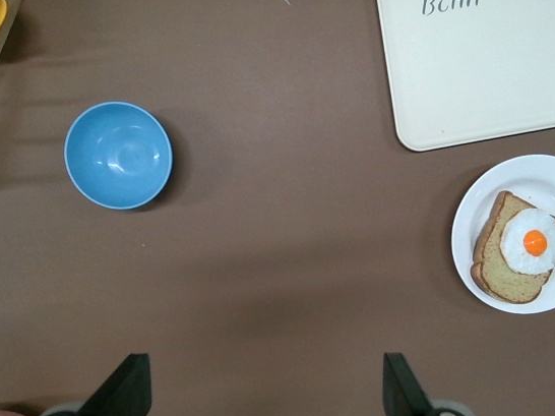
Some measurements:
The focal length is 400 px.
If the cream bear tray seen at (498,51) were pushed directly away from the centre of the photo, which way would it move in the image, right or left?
Right.
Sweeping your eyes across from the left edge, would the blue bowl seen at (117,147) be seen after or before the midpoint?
Before.
